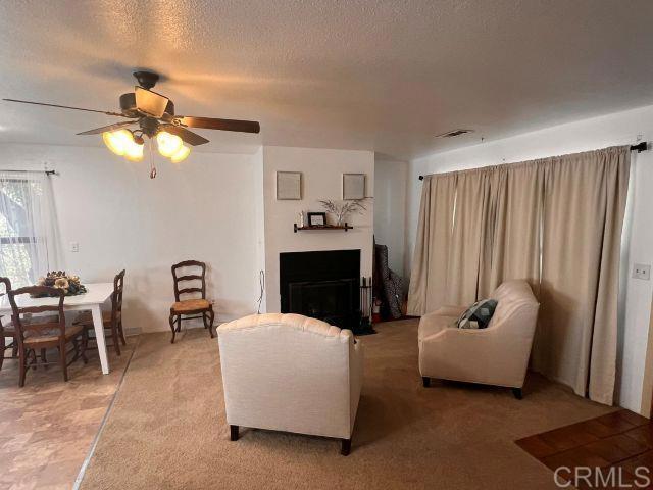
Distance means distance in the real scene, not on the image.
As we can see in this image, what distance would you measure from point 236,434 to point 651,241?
3429 mm

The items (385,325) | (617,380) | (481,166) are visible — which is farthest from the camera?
(385,325)

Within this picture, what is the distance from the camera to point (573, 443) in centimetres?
234

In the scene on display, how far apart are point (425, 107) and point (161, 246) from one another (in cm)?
371

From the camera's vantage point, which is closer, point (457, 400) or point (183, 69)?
point (183, 69)

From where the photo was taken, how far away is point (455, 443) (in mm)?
2336

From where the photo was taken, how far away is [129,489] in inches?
76.9

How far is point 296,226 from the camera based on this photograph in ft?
14.0

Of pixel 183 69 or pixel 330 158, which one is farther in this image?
pixel 330 158

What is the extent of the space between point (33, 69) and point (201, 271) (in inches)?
121

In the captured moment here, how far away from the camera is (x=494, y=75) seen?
6.67 ft

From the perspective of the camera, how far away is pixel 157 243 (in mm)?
4504

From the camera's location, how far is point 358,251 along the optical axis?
4.63m

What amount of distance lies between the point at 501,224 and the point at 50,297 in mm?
4770

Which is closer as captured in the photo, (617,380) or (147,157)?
(617,380)

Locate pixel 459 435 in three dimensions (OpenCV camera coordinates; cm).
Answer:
(96, 137, 242)

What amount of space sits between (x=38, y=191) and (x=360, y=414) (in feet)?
14.5

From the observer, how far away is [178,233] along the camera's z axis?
4570 millimetres

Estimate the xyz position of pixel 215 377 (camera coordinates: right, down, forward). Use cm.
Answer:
(-109, 130, 329)

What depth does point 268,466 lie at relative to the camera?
213 centimetres

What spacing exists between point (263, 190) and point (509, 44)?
304 centimetres

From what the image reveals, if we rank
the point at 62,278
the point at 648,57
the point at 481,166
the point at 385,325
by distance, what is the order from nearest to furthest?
the point at 648,57, the point at 62,278, the point at 481,166, the point at 385,325

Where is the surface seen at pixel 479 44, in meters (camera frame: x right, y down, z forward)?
(0.76, -1.00, 1.67)
